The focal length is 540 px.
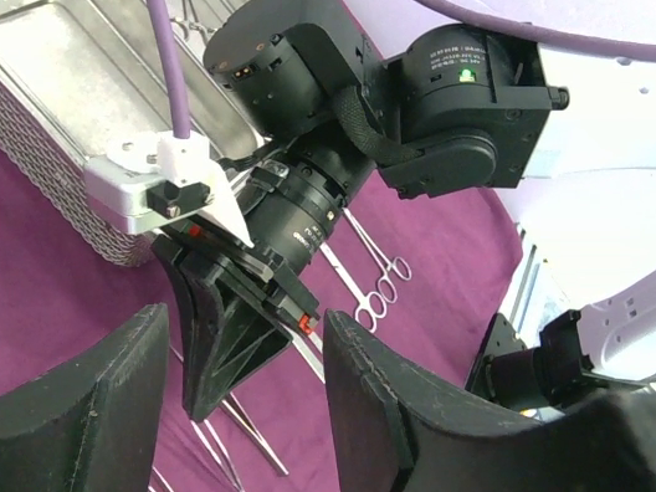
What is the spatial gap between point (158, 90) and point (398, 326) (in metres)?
0.326

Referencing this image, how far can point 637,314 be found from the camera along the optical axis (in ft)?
1.557

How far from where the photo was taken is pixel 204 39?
50.9 centimetres

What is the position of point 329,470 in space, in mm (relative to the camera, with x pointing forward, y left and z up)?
(429, 0, -179)

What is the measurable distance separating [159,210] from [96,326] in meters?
0.159

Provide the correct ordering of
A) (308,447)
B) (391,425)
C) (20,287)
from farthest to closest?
(308,447), (20,287), (391,425)

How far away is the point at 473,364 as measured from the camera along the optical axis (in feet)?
2.055

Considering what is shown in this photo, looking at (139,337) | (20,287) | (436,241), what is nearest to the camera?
(139,337)

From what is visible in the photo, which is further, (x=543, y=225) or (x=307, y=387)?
(x=543, y=225)

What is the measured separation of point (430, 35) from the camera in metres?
0.297

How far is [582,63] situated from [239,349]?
0.764 feet

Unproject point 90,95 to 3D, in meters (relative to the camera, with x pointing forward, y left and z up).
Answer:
(0.393, 0.183, 0.117)

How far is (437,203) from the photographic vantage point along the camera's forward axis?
714mm

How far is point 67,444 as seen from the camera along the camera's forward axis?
64mm

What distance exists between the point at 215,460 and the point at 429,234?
40.0 centimetres

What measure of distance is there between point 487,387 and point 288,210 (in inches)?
16.17

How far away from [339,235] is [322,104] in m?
0.281

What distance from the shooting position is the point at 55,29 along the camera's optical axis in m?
0.395

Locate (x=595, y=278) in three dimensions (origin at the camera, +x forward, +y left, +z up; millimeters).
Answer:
(867, -397, -50)

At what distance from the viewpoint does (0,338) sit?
29.2cm

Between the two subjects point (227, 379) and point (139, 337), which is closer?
point (139, 337)

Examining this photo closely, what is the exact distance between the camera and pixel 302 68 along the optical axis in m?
0.261

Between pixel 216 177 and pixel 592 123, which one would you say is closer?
pixel 216 177
